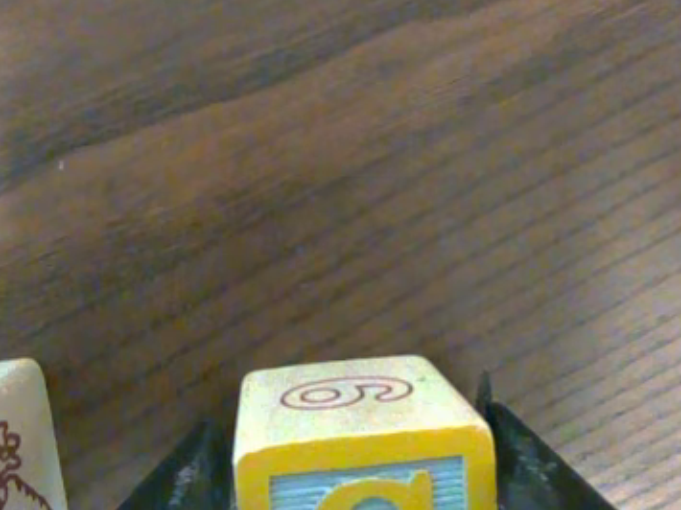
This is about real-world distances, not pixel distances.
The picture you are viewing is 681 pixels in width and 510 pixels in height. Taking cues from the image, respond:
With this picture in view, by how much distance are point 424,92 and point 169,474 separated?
6.6 centimetres

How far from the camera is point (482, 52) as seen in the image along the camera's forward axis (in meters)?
0.098

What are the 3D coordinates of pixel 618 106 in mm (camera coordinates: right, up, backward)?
(46, 24, -101)

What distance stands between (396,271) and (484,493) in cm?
3.7

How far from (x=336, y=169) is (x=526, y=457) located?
0.049 meters

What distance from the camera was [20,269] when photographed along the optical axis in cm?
9.2

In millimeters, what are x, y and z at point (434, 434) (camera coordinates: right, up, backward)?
(11, -21, -74)

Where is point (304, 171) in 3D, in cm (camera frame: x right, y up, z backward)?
(-0.6, 1.3, -9.6)

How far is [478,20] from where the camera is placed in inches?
3.83

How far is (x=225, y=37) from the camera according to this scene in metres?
0.093

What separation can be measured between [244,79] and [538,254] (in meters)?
0.054

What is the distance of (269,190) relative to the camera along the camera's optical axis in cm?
9.6

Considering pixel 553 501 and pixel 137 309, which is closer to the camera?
pixel 553 501

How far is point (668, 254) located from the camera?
0.105 meters

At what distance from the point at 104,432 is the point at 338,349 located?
1.50 inches

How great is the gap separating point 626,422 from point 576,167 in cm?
4.5

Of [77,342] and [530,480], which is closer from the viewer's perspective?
[530,480]

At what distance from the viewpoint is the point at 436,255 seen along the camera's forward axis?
0.328 feet

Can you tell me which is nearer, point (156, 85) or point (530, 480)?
point (530, 480)

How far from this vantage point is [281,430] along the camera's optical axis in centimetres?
7.8

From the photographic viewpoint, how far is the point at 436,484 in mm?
75
